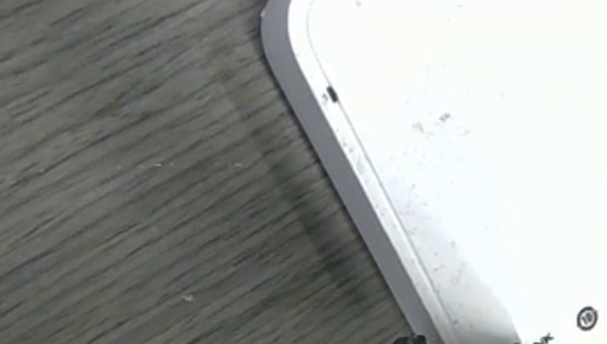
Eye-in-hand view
At what distance from the camera does the white switch near x=507, y=104 appear (mm)? A rough figure will do. -> ~135 millimeters
What is the distance between the camera and the surface at x=530, y=119 (mm)? A rough figure will do. -> ~136 millimeters
What's the camera depth reading for the surface at x=553, y=23 (mm)? A rough figure will do. -> ~135 millimeters
What distance is the surface at x=606, y=330 from the camera at (mm)? A rough figure will do. -> ~145 millimeters
Checking: how far is the surface at x=350, y=254 from my camera right now (mm)? A rough figure will do. -> ~155 millimeters
